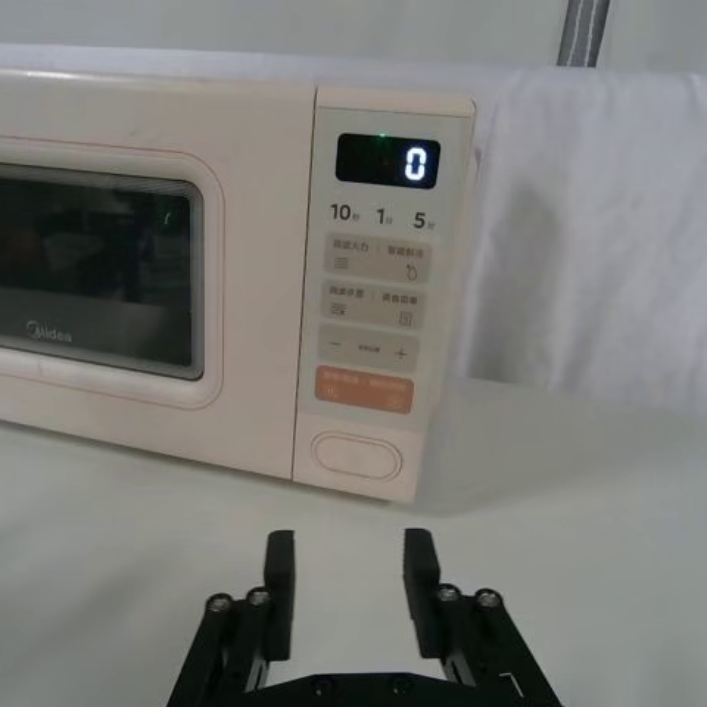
Prompt: Planning a pinch grasp on the display at (386, 161): how wide is it? Answer in a sentence.
Response: The display at (386, 161) is roughly 2.5 cm across.

Prompt: Say which is more distant from the camera: the display at (386, 161) or the cream oval button. Answer in a sentence.
Response: Of the display at (386, 161) and the cream oval button, the camera is farther from the cream oval button.

Prompt: What's the biggest dimension of the display at (386, 161)? Answer in a sentence.
Response: A ruler laid along the display at (386, 161) would read about 5.2 cm.

Prompt: What is the true 3D distance from the display at (386, 161) to the cream oval button at (354, 455)? Answer in a sentence.
Response: The segment joining the display at (386, 161) and the cream oval button at (354, 455) has a length of 17.7 cm.

